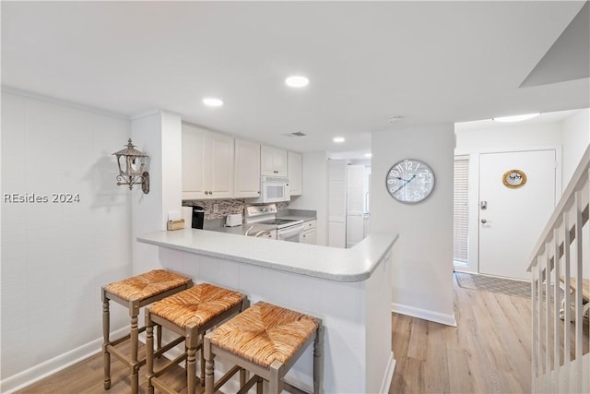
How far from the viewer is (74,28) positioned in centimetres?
109

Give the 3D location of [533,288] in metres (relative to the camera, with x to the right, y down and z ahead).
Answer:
(1.56, 0.60, 1.62)

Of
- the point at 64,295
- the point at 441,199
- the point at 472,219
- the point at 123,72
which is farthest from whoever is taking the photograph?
the point at 472,219

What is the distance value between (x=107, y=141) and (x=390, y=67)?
241cm

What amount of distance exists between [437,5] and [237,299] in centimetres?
178

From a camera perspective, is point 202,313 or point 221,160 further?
point 221,160

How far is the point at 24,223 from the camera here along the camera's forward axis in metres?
1.81

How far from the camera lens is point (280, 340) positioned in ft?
3.91

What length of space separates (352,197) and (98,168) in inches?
154

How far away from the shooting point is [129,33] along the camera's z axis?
1.13m

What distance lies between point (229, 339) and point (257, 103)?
1.69 meters

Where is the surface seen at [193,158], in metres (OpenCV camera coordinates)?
(-1.09, -0.41, 2.65)

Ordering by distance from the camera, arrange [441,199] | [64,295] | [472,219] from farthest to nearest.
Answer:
[472,219], [441,199], [64,295]

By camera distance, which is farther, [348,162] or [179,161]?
[348,162]

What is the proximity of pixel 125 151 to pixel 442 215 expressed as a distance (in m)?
3.13

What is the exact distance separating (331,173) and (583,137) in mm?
3290

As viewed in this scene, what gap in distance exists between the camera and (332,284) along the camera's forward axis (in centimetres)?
141

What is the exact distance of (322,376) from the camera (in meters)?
1.44

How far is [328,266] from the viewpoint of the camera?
4.32 ft

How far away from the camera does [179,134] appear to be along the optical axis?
2.33 meters

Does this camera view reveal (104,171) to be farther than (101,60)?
Yes

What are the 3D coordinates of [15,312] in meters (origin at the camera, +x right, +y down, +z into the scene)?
(-2.01, 0.83, 1.79)

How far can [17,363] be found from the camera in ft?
5.87
